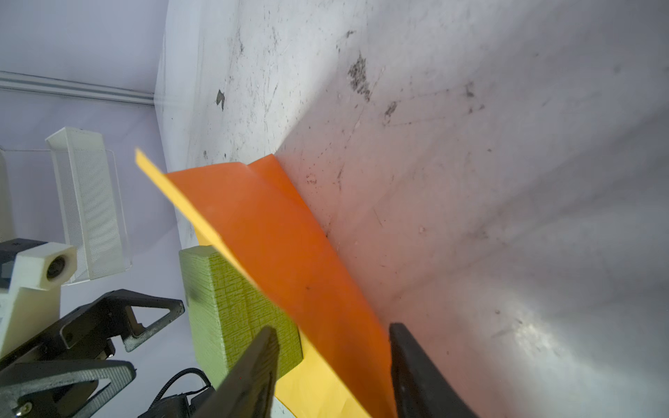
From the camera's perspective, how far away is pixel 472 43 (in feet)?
0.349

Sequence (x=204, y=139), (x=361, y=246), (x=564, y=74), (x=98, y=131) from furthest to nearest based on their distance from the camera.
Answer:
(x=98, y=131), (x=204, y=139), (x=361, y=246), (x=564, y=74)

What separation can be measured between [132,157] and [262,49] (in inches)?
27.98

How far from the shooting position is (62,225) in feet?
1.901

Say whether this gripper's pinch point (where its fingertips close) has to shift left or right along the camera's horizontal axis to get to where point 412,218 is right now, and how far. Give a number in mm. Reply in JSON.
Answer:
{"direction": "right", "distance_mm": 48}

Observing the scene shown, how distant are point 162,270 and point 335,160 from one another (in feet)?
2.549

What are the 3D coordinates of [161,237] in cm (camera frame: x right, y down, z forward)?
(-52.3, 9.6, 72.6)

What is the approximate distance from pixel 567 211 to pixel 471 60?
7.1 centimetres

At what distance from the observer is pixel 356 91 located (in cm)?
15.7

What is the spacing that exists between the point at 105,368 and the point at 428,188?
27.0 centimetres

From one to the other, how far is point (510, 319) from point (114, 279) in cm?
87.9

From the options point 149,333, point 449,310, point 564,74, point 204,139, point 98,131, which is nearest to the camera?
point 564,74

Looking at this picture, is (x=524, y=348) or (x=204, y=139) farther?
(x=204, y=139)

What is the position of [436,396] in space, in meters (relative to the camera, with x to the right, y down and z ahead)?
(0.027, 0.046, 0.060)

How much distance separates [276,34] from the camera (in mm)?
216

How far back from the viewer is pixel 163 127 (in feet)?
2.202

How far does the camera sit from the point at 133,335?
272 millimetres

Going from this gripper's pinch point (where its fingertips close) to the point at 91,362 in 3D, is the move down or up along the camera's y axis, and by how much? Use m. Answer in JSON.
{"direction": "down", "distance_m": 0.067}

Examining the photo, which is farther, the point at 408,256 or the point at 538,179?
the point at 408,256

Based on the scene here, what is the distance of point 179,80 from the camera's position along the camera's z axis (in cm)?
48.4

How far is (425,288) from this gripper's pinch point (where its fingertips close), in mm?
71

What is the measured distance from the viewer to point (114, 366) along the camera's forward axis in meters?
0.186

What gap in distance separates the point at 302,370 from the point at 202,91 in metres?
0.406

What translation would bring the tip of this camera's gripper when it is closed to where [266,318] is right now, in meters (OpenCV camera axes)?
(-0.063, 0.054, 0.136)

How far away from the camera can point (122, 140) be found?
701mm

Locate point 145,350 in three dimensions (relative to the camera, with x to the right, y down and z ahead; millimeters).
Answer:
(-524, 389, 666)

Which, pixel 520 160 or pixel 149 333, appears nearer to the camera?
pixel 520 160
